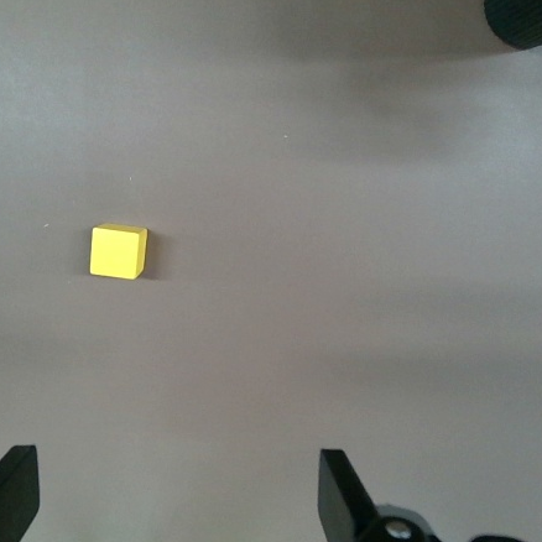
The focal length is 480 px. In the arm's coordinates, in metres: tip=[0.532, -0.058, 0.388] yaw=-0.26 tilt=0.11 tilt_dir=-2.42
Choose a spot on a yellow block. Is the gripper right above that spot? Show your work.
Yellow block: at (116, 244)
Where the gripper would land: (222, 268)
Offset right in the image ~ -0.107 m
Offset up in the image ~ 0.034 m
Image right, in the arm's axes = (cos(yaw), sin(yaw)) = (cos(-0.26), sin(-0.26)) = (0.966, -0.257)
Image up, in the arm's axes = (-sin(yaw), cos(yaw)) = (0.257, 0.966)
Move = offset right * image right + offset up * image up = -0.107 * (0.966, -0.257) + 0.034 * (0.257, 0.966) = (-0.095, 0.060) m
Target = tip + move = (0.532, -0.058) + (-0.095, 0.060) = (0.437, 0.002) m
Length of the move = sqrt((-0.095)**2 + 0.060**2) = 0.112 m
Lined up (within 0.02 m)? 0.112 >= 0.02, so no
